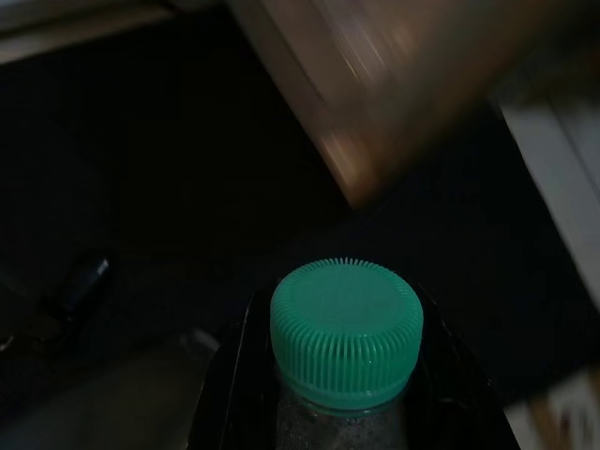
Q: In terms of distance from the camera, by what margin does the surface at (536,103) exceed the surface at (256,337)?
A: Looks like 0.755 meters.
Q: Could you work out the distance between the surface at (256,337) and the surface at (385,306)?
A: About 0.026 meters apart.
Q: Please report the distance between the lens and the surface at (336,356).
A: About 0.060 meters from the camera.
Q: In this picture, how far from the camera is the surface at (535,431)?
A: The camera is 0.623 meters from the surface at (535,431).
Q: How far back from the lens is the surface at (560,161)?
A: Its depth is about 0.813 meters.
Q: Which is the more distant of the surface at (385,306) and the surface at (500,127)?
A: It's the surface at (500,127).
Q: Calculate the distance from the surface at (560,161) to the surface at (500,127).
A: About 0.145 meters.
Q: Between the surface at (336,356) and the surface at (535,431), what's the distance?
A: approx 0.753 meters
